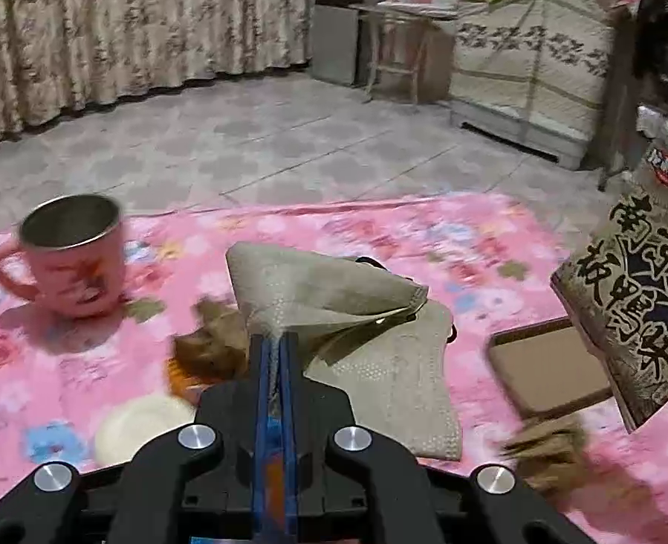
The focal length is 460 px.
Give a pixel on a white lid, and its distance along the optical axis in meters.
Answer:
(143,425), 0.213 meters

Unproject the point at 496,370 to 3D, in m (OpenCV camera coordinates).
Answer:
(0.112, 0.068, 0.295)

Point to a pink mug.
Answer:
[73,254]

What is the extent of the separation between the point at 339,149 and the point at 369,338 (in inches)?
68.85

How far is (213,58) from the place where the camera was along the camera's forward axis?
2.439m

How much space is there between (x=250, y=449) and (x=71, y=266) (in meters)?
0.234

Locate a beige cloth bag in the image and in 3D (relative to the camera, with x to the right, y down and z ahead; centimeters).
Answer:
(325, 283), at (-0.3, 0.4, 14.4)

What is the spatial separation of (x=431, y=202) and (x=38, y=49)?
2064 millimetres

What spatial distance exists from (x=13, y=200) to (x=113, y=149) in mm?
500

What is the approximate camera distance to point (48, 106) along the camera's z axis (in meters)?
1.808

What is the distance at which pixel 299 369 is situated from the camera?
105 mm

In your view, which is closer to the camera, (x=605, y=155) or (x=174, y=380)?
(x=174, y=380)

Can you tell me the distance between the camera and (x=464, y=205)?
481mm

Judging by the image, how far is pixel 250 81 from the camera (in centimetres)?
263.5

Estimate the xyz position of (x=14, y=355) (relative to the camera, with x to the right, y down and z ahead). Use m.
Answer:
(-0.215, 0.062, 0.256)

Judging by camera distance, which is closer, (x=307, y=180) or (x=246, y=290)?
(x=246, y=290)

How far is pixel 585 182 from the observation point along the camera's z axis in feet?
6.002

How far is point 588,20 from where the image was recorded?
153.5 centimetres

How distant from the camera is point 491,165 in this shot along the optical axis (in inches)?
72.16

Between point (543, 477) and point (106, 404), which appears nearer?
point (543, 477)

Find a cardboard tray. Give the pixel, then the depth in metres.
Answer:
[548,369], 0.296 metres
